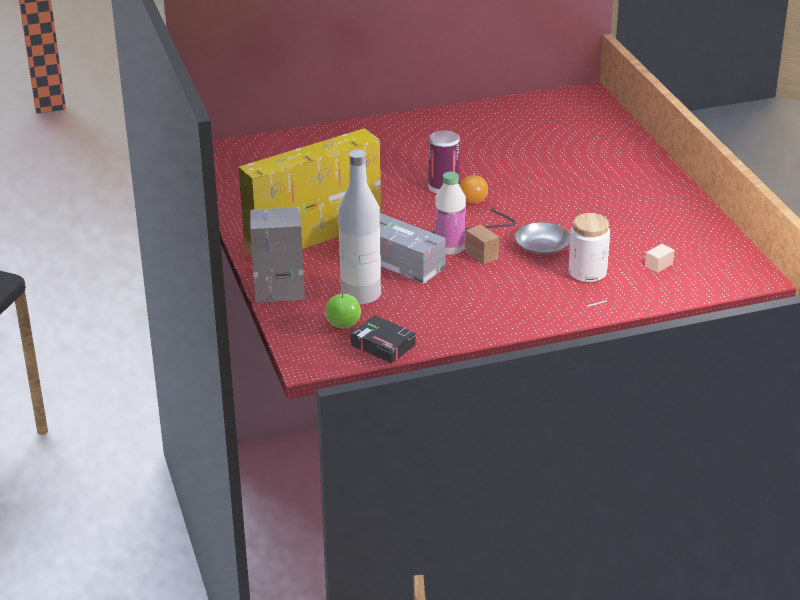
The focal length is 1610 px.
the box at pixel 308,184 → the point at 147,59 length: 1.3 ft
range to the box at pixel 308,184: 10.3 ft
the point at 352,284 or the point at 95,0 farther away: the point at 95,0
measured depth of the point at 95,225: 16.3 ft
